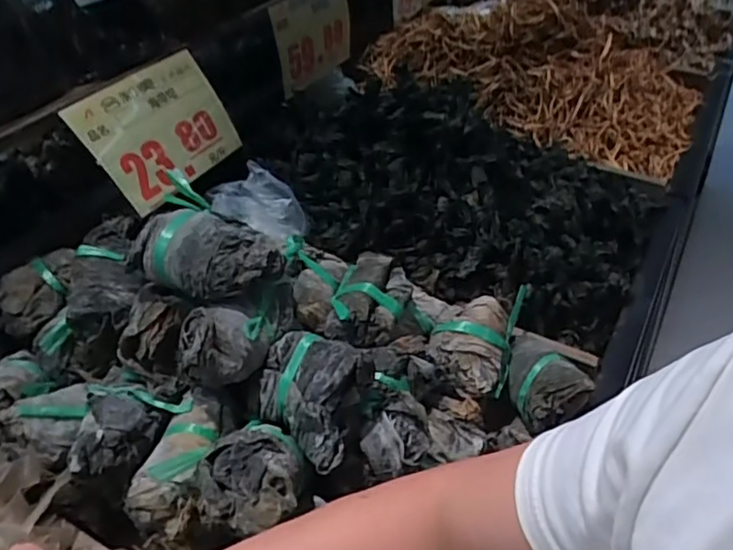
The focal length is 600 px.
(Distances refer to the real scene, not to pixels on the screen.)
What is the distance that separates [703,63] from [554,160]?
0.469 meters

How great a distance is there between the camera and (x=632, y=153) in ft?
2.940

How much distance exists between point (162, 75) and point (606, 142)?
2.052 feet

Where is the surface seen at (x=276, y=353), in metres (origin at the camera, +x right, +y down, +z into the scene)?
(-0.080, 0.070, 0.536)

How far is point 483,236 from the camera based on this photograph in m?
0.707

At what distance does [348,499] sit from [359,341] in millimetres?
189

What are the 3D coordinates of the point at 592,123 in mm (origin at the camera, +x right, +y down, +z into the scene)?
(337, -226, 904)

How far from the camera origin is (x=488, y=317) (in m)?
0.623

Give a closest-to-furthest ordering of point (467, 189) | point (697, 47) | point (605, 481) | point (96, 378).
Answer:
point (605, 481) → point (96, 378) → point (467, 189) → point (697, 47)

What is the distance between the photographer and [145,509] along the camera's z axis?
0.474m

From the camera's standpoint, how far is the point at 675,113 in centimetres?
95.8

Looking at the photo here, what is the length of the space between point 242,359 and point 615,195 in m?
0.554

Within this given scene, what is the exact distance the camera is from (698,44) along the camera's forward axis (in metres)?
1.107

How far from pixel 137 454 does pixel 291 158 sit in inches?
17.40

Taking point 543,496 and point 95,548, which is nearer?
point 543,496

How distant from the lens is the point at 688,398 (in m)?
0.224

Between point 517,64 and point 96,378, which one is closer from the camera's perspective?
point 96,378

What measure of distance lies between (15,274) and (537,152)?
2.268ft

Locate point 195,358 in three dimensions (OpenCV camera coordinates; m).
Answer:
(-0.140, 0.069, 0.495)

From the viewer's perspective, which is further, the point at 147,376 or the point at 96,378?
the point at 96,378

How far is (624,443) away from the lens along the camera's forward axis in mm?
242

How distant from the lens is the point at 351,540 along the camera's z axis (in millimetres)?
377

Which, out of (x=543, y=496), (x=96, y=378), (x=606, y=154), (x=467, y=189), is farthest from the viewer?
(x=606, y=154)
